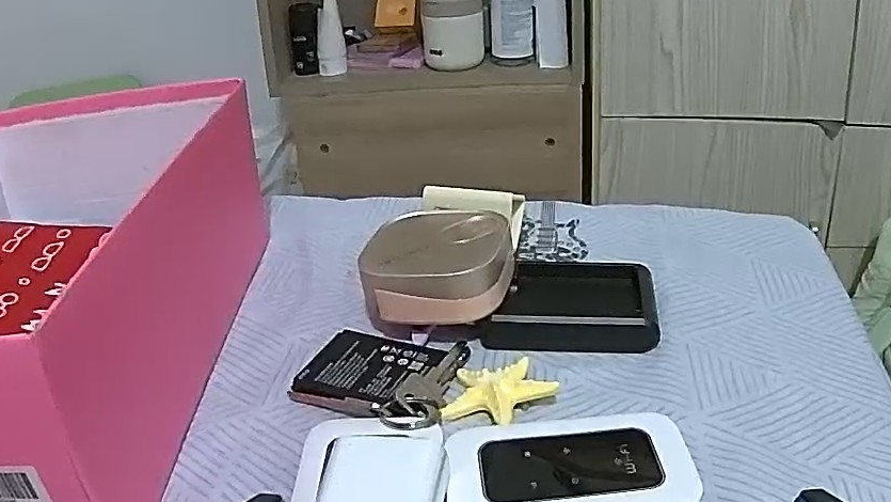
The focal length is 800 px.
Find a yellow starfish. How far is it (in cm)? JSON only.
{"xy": [498, 389], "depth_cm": 33.9}
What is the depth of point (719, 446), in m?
0.325
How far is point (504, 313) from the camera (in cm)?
39.1
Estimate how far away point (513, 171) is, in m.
1.192
